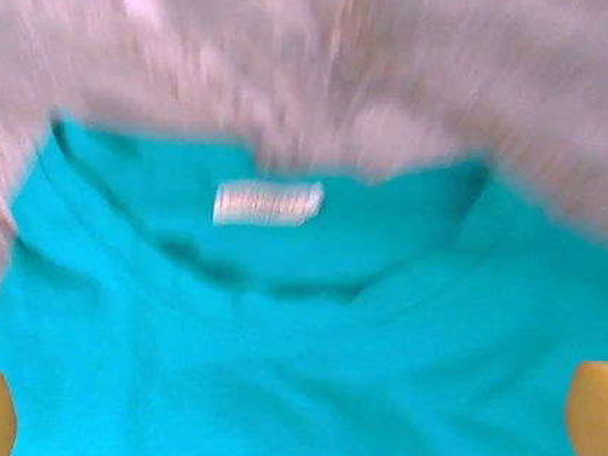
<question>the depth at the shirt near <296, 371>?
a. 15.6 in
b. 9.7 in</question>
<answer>b</answer>
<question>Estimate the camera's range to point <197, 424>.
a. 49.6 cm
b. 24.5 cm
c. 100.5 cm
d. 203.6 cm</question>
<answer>b</answer>
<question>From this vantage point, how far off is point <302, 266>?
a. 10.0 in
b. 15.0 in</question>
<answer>a</answer>
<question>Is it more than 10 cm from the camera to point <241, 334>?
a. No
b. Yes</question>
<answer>b</answer>
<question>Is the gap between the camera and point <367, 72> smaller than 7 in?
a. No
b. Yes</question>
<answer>a</answer>
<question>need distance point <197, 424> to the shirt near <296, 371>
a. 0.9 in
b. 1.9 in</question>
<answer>b</answer>
